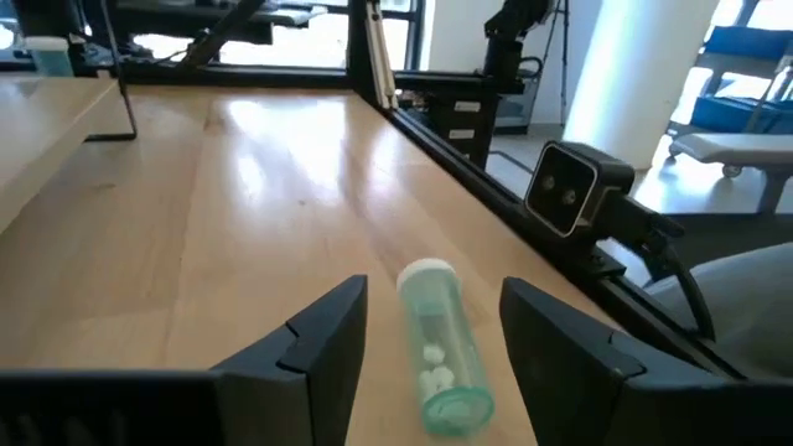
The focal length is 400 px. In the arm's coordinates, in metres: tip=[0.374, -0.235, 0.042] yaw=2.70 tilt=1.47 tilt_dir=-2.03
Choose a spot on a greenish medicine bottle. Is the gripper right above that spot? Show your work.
Greenish medicine bottle: pixel (455, 398)
Where the gripper would land: (417, 401)
Gap right in the picture ~ 0.011 m
Gap up in the picture ~ -0.002 m
Picture right, in the arm's axes = (cos(yaw), sin(yaw)) = (cos(2.70), sin(2.70)) = (-0.904, 0.427)
Picture up, in the arm's axes = (-sin(yaw), cos(yaw)) = (-0.427, -0.904)
Move = gap right * picture right + gap up * picture up = 0.011 * (-0.904, 0.427) + (-0.002) * (-0.427, -0.904) = (-0.009, 0.007) m
Target = tip + move = (0.374, -0.235) + (-0.009, 0.007) = (0.365, -0.228) m
Distance to move = sqrt((-0.009)**2 + 0.007**2) = 0.011 m
Lined up (within 0.02 m)? 0.011 < 0.02, so yes
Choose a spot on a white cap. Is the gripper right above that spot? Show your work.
White cap: pixel (37, 42)
Where the gripper would land: (417, 401)
Gap right in the picture ~ -0.313 m
Gap up in the picture ~ 0.269 m
Picture right, in the arm's axes = (cos(yaw), sin(yaw)) = (cos(2.70), sin(2.70)) = (-0.904, 0.427)
Picture up, in the arm's axes = (-sin(yaw), cos(yaw)) = (-0.427, -0.904)
Move = gap right * picture right + gap up * picture up = -0.313 * (-0.904, 0.427) + 0.269 * (-0.427, -0.904) = (0.168, -0.377) m
Target = tip + move = (0.374, -0.235) + (0.168, -0.377) = (0.542, -0.612) m
Distance to move = sqrt(0.168**2 + (-0.377)**2) = 0.413 m
Lined up (within 0.02 m)? 0.413 >= 0.02, so no
